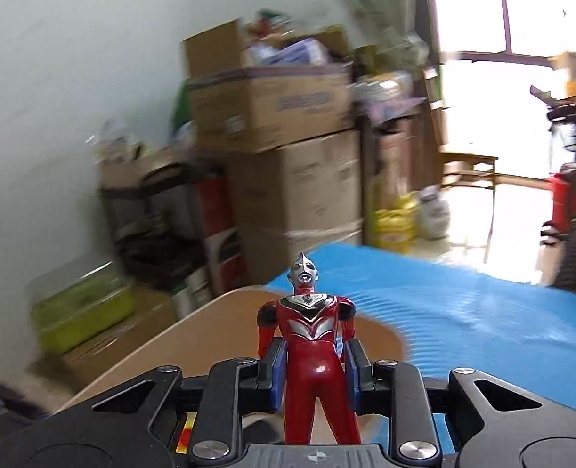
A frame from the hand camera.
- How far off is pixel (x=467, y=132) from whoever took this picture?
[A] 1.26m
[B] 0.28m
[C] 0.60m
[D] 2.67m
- [D]
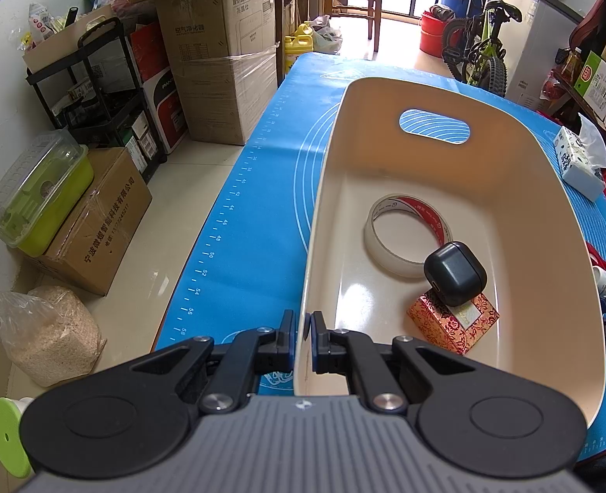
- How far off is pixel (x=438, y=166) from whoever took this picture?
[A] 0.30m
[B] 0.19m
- [A]
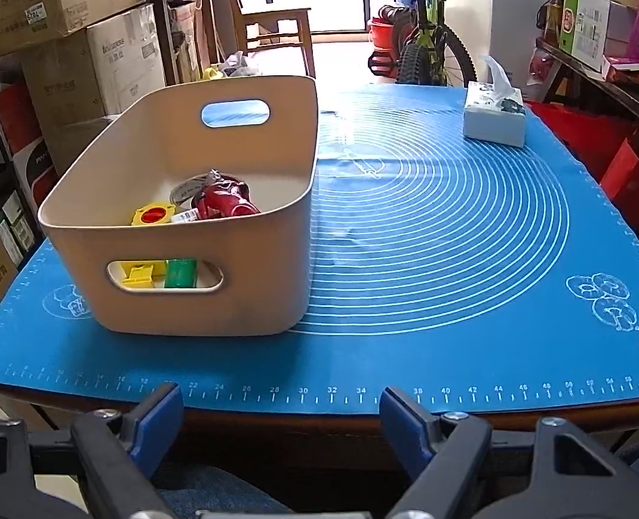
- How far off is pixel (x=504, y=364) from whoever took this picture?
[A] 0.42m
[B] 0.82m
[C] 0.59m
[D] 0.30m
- [D]
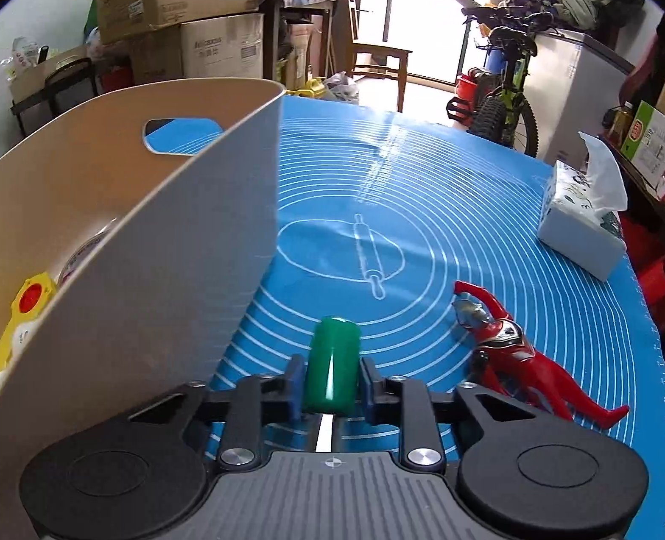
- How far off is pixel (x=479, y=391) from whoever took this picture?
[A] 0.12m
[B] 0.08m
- [B]
